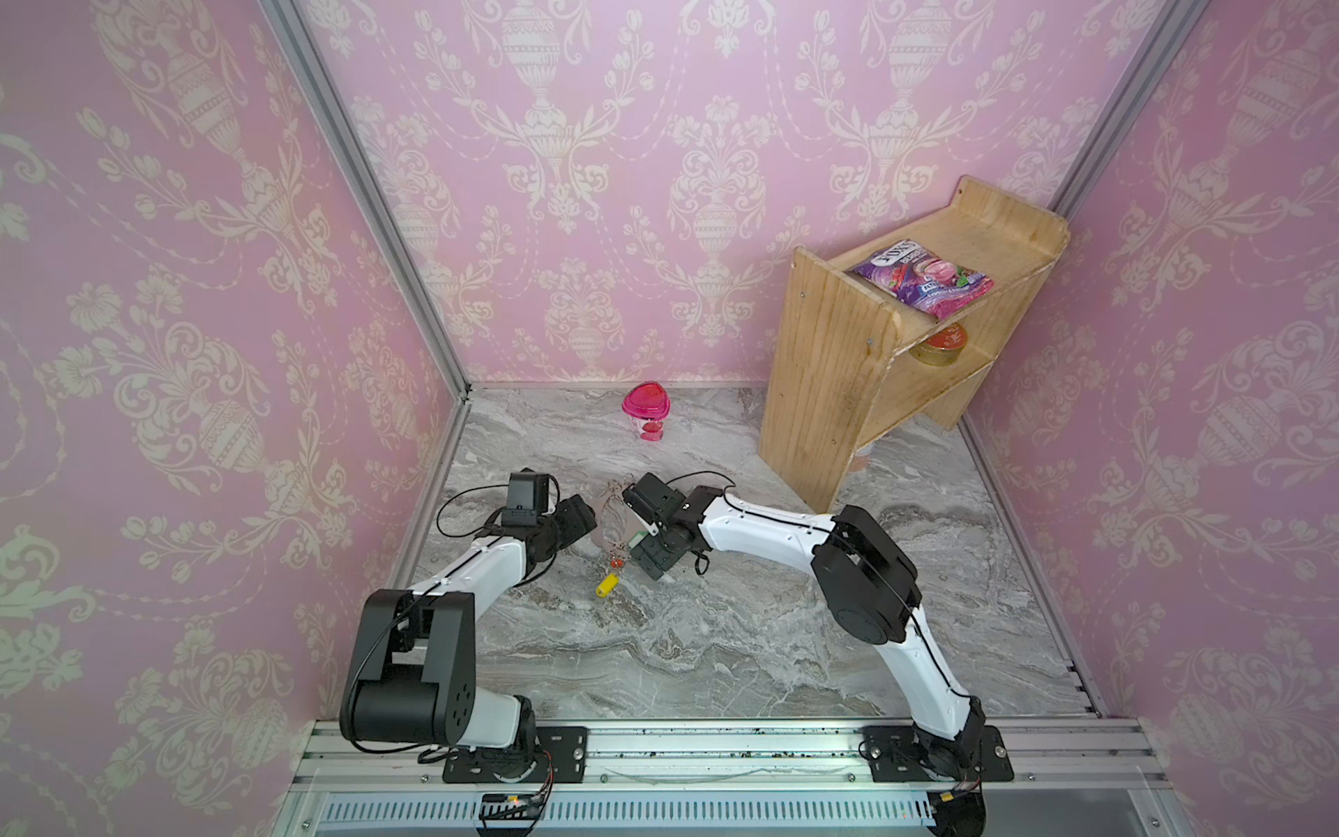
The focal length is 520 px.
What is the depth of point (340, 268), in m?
0.85
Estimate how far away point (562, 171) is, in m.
0.89
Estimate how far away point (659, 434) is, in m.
1.12
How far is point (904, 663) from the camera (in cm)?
59.1
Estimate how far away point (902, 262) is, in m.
0.75
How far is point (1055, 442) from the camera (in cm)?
96.2
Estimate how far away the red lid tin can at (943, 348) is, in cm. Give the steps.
True size ~ 10.1 cm
Endpoints: (919, 362), (967, 335)
Size in the image = sqrt((967 - 919)**2 + (362 - 335)**2) = 55 px
Depth = focal length * true size / size in the image = 520 * 10.1 / 55 = 95.5 cm
